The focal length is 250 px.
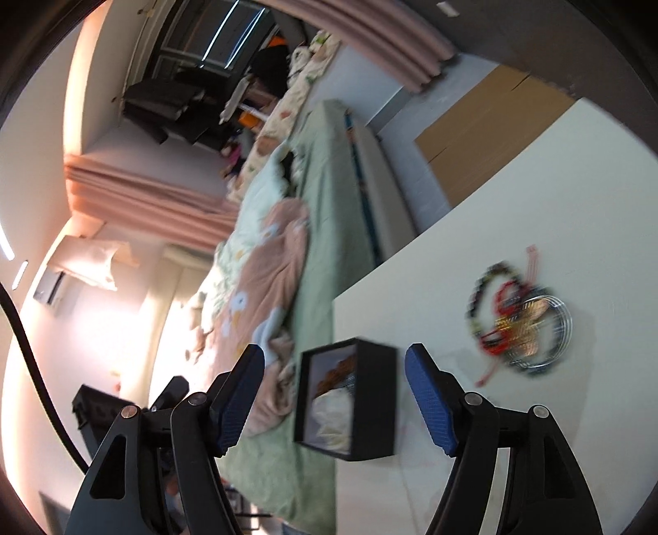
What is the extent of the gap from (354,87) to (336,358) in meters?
1.539

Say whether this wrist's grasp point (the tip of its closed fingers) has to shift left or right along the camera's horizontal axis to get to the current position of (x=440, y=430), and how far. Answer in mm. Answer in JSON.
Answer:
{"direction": "right", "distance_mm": 35}

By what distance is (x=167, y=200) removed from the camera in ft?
5.277

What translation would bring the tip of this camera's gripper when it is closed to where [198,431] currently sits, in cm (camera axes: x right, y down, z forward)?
(-4.0, 0.7, -7.2)

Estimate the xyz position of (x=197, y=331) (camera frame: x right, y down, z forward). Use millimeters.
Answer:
(-816, 291, 1350)

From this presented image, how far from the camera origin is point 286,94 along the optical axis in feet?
4.013

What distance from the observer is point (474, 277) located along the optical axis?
19.7 cm

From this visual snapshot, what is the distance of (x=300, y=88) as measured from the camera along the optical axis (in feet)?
3.816

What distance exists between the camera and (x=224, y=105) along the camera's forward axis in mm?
1835

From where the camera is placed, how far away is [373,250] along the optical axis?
563 millimetres

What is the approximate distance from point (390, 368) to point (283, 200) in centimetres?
60.9

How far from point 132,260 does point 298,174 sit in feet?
6.546

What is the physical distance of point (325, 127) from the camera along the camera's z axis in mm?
881

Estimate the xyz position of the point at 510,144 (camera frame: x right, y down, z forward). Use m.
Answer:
(0.586, -0.459, 0.590)

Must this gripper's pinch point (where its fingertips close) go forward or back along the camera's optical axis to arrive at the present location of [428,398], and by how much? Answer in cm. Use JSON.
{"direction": "back", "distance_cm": 4.6}

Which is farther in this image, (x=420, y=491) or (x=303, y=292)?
(x=303, y=292)

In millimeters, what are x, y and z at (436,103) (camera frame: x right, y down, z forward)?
(532, -929, 989)

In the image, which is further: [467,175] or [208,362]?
[208,362]

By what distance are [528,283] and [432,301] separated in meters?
0.098

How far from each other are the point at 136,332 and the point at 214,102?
224.1 centimetres

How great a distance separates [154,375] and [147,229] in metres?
1.283

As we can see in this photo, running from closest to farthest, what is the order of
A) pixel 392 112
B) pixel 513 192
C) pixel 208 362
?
pixel 513 192 → pixel 208 362 → pixel 392 112

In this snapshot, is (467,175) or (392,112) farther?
(392,112)

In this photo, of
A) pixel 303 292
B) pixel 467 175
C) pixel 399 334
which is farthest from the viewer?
pixel 467 175

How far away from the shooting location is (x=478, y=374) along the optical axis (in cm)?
16.5

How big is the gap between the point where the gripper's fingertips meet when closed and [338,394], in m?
0.129

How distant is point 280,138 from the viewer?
4.726 feet
